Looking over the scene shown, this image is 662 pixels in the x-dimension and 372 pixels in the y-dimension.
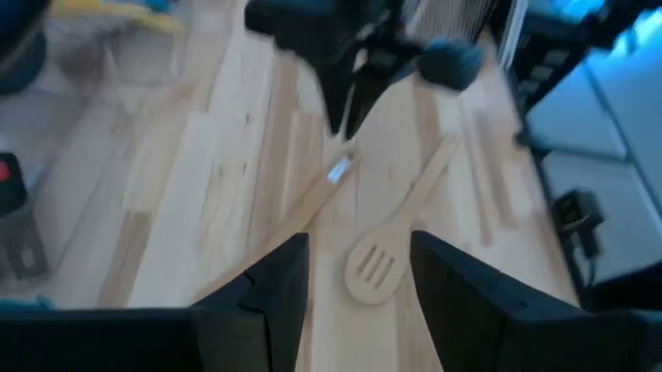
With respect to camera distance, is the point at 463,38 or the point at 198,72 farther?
the point at 463,38

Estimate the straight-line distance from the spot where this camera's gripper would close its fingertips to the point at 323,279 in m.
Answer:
0.259

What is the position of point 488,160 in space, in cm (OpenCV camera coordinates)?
(22.7, -4.2, 48.8)

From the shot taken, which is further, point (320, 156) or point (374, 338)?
point (320, 156)

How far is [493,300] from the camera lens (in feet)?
0.206

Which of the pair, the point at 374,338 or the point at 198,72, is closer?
the point at 374,338

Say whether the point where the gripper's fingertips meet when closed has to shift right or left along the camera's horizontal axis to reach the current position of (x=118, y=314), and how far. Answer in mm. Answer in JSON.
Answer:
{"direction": "left", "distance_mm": 34}

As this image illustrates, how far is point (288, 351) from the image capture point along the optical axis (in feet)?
0.248

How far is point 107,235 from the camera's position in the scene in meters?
0.335

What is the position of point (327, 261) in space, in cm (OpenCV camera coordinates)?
(-0.6, 7.9, 36.7)

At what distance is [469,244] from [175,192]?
13.84 inches

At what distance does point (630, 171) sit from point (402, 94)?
6.548 feet

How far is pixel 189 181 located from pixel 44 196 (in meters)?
0.140

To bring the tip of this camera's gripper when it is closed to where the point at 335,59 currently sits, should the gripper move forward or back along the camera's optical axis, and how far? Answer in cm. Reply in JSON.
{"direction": "forward", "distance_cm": 8.4}

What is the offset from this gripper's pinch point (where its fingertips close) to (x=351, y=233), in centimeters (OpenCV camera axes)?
(1.1, 3.2, 27.9)

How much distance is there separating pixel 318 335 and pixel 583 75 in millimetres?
2670

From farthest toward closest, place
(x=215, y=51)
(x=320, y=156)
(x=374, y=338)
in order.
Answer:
(x=215, y=51) > (x=320, y=156) > (x=374, y=338)

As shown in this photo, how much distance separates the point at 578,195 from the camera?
41.7cm

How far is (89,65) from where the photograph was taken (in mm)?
435

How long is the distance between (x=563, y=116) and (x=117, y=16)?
2.239 m

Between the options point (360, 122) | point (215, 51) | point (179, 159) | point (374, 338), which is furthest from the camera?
point (215, 51)

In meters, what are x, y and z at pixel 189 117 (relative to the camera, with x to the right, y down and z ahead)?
(-0.183, -0.092, 0.426)

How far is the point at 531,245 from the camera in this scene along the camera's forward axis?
42.8cm

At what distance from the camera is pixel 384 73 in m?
0.241

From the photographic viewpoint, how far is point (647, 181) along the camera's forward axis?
179.5cm

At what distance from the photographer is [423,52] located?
0.692 ft

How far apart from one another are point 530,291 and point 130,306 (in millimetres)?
344
